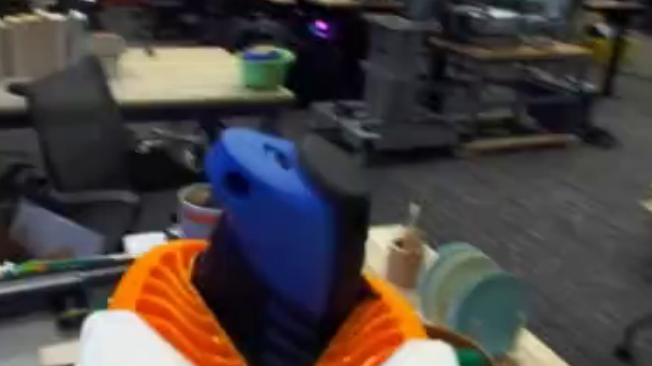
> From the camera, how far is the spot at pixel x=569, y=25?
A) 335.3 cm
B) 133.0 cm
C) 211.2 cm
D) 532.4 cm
D
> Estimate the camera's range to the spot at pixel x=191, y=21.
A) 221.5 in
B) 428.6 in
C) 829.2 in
A
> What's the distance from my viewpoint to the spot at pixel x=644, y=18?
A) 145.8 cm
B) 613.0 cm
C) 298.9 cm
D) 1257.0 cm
B
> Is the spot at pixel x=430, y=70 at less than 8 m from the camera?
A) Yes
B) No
A
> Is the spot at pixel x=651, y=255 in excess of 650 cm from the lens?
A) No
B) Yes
A
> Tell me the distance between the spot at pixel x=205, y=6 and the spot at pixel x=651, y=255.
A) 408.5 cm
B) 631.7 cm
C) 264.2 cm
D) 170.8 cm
A
